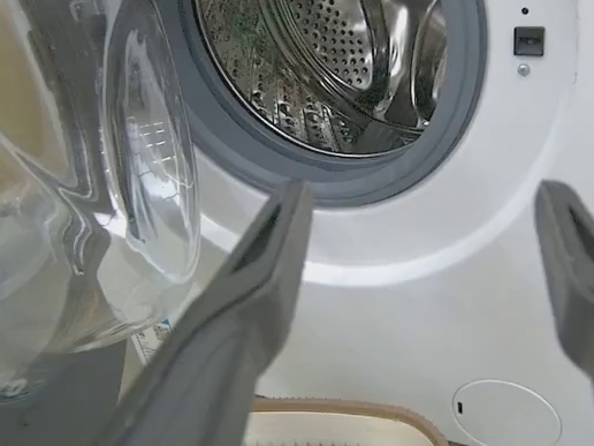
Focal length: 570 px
Relative to the camera, the point at (588, 87) is deeper than the point at (28, 335) by 5.9cm.
The point at (573, 405) appears at a camera distance of 52.2cm.
Of the point at (333, 83) and the point at (205, 338), the camera is closer to the point at (205, 338).
The camera is separated from the point at (490, 66) by 40.7cm.
The point at (515, 247) has a depth from the camera of 45.9cm.
The 3D distance between the point at (333, 83) and the point at (573, 405) comes to 59.8cm.
